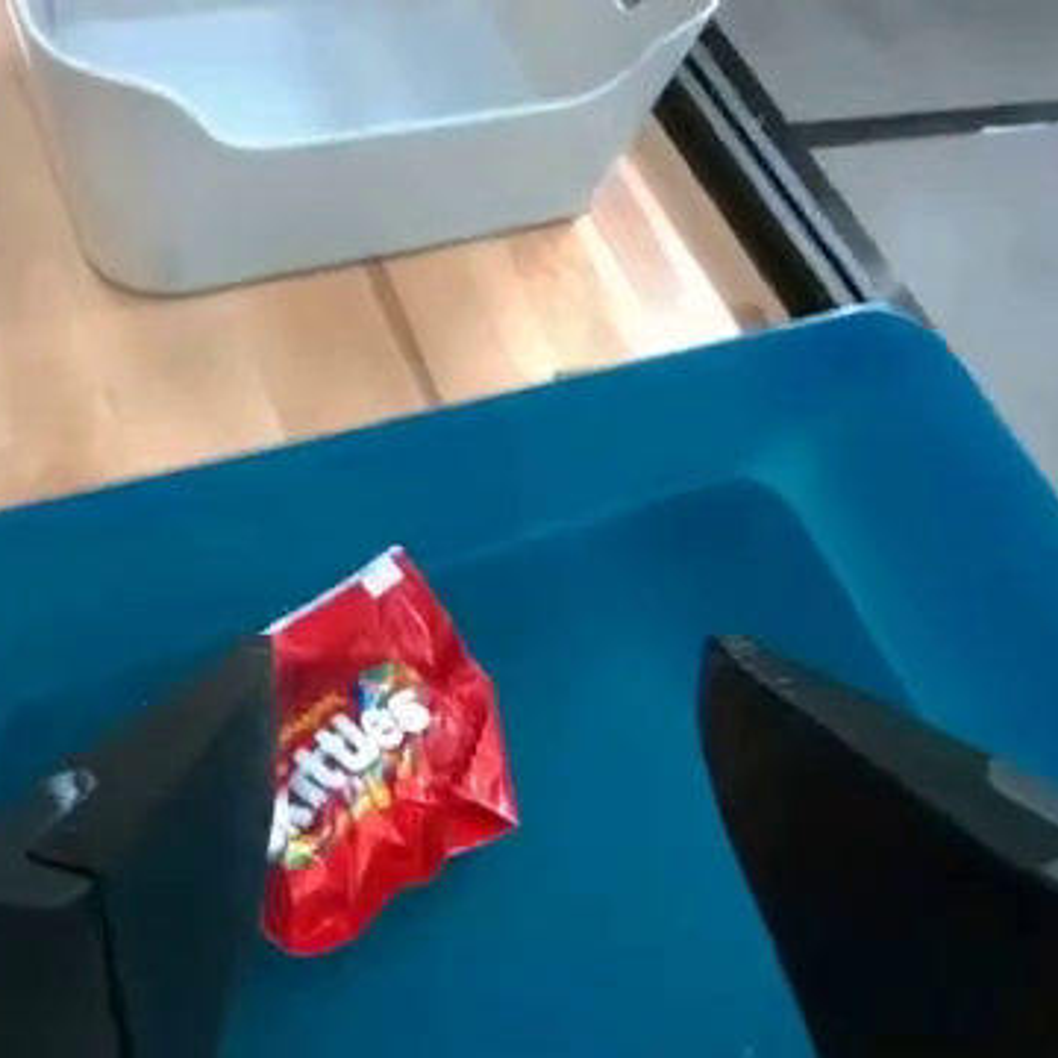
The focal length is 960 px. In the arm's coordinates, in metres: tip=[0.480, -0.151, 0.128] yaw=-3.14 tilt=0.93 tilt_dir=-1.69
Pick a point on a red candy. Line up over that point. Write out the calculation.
Red candy: pixel (392, 794)
Where the gripper would land: (390, 883)
Offset right in the picture ≈ -0.001 m
Offset up in the picture ≈ 0.018 m
Picture right, in the arm's axes = (cos(yaw), sin(yaw)) = (cos(-3.14), sin(-3.14)) = (-1.000, -0.002)
Picture up, in the arm's axes = (-sin(yaw), cos(yaw)) = (0.002, -1.000)
Move = offset right · picture right + offset up · picture up = -0.001 · (-1.000, -0.002) + 0.018 · (0.002, -1.000) = (0.001, -0.018) m
Target = tip + move = (0.480, -0.151) + (0.001, -0.018) = (0.481, -0.169) m
Distance to move = √(0.001² + (-0.018)²) = 0.018 m
Lined up already (within 0.02 m)? 0.018 < 0.02, so yes
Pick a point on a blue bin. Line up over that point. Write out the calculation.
Blue bin: pixel (771, 486)
Where the gripper would land: (390, 883)
Offset right in the picture ≈ 0.113 m
Offset up in the picture ≈ 0.121 m
Picture right, in the arm's axes = (cos(yaw), sin(yaw)) = (cos(-3.14), sin(-3.14)) = (-1.000, -0.002)
Picture up, in the arm's axes = (-sin(yaw), cos(yaw)) = (0.002, -1.000)
Move = offset right · picture right + offset up · picture up = 0.113 · (-1.000, -0.002) + 0.121 · (0.002, -1.000) = (-0.113, -0.121) m
Target = tip + move = (0.480, -0.151) + (-0.113, -0.121) = (0.367, -0.272) m
Distance to move = √((-0.113)² + (-0.121)²) = 0.166 m
Lined up already (within 0.02 m)? 0.166 ≥ 0.02, so no
